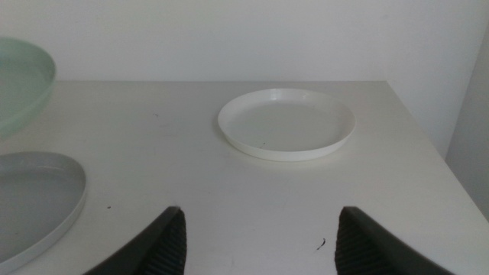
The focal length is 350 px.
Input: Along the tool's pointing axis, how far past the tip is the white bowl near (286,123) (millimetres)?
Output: Close to 364 millimetres.
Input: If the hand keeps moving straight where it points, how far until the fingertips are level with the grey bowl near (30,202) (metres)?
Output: 0.212 metres or so.
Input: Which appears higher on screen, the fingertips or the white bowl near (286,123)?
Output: In the frame, the white bowl near (286,123) appears higher than the fingertips.
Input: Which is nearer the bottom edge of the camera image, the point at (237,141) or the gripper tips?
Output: The gripper tips are nearer the bottom of the camera image than the point at (237,141).
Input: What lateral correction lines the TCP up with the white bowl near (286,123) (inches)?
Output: Maybe 2.0 inches to the right.
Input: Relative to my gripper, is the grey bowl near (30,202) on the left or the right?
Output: Left for the grey bowl near (30,202).
